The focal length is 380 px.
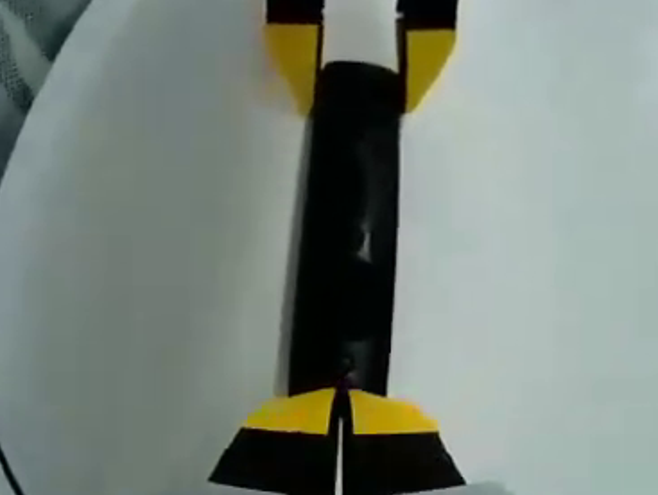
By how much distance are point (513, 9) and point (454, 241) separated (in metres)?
0.17

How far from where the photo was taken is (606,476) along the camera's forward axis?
0.14 m

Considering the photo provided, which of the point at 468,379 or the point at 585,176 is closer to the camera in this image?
the point at 468,379

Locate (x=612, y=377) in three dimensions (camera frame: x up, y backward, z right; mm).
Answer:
(-74, -151, 148)

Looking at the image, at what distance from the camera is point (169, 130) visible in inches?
6.59

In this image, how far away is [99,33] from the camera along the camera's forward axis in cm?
17.9

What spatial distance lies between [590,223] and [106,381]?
251 millimetres

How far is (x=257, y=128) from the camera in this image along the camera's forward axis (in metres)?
0.17

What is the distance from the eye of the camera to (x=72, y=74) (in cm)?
17.2

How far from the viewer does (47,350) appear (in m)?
0.14

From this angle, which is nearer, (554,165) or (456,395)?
(456,395)

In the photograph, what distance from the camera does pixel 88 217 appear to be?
15.8cm

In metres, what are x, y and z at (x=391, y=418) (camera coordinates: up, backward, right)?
(-0.043, -0.087, 0.015)

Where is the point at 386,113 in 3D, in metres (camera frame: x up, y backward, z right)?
(0.058, -0.156, 0.025)

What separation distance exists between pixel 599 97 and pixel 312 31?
189 millimetres

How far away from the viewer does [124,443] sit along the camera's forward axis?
0.456 feet

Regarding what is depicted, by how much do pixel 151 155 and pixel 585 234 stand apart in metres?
0.22

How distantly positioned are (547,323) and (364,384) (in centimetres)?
9.4

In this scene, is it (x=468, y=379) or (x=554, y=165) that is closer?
(x=468, y=379)

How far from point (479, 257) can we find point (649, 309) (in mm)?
121

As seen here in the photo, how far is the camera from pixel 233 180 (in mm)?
164
